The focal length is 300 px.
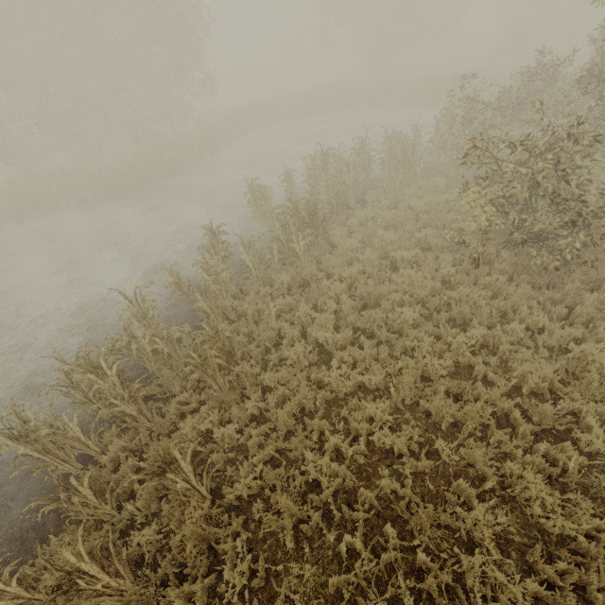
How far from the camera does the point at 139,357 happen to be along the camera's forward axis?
6.62m

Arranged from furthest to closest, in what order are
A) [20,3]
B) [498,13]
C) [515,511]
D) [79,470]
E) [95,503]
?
[498,13] → [20,3] → [79,470] → [95,503] → [515,511]

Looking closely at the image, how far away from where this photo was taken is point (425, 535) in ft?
13.2

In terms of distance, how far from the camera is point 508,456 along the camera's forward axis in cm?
467

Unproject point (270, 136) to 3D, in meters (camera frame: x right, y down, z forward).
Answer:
(-2.51, -13.15, 23.97)

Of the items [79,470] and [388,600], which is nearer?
[388,600]

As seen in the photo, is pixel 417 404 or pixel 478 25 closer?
pixel 417 404

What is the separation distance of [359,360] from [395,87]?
25622mm

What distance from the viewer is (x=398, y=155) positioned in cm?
1216

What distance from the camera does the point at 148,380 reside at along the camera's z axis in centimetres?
714

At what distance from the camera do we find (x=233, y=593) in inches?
159

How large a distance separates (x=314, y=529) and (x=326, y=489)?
564mm

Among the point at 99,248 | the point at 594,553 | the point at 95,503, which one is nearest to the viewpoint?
the point at 594,553

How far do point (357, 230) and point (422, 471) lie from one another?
7.37m

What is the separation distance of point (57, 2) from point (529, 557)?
29.4m

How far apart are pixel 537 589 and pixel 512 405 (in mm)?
2325

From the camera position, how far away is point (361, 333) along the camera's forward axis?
7.05 m

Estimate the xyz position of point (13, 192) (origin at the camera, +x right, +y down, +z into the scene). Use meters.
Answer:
(-17.45, -6.66, 18.28)

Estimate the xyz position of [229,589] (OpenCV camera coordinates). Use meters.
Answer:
(-0.90, 3.51, 3.70)

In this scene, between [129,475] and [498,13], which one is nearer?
[129,475]

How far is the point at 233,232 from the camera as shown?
40.6 ft

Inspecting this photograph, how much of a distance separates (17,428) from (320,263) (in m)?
7.68
